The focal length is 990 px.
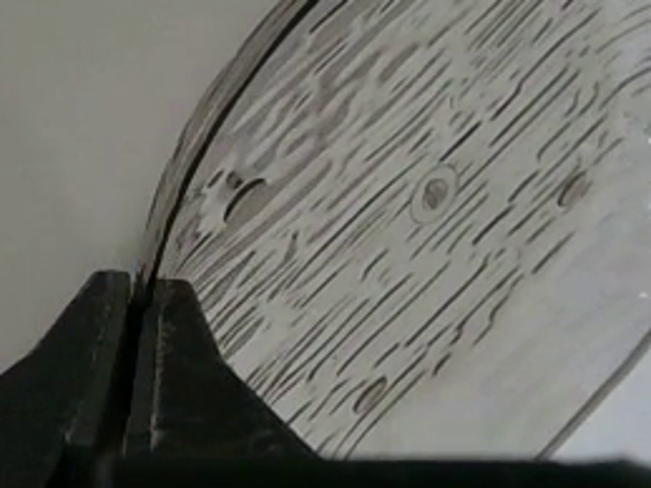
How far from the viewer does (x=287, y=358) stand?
0.176 m

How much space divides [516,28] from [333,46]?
0.135ft

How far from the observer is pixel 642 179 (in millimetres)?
219

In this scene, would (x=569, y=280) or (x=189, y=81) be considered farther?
(x=189, y=81)

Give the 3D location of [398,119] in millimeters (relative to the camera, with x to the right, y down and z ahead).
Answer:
(12, -21, 166)

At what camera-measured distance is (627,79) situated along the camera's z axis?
20.1cm

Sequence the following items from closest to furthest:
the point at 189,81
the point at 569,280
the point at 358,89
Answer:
1. the point at 358,89
2. the point at 569,280
3. the point at 189,81

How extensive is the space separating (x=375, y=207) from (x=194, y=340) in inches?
2.65

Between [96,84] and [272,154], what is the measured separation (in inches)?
15.26

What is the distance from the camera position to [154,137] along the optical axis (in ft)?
1.900

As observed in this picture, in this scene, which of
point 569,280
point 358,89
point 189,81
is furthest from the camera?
point 189,81

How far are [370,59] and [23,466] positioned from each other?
0.319 ft

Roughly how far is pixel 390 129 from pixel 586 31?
0.153ft

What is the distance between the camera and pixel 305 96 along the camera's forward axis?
15.0 centimetres

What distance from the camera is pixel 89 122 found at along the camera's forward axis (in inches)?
21.00

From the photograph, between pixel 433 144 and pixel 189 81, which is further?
pixel 189 81

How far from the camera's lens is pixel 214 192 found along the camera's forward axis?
14.6 cm

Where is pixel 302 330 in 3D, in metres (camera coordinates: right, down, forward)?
(-0.004, 0.015, 0.175)

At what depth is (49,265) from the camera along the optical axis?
619 mm

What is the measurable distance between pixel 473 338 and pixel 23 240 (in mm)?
433

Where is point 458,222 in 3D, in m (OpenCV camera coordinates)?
(0.024, -0.004, 0.188)

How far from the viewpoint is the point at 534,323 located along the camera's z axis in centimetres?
21.8
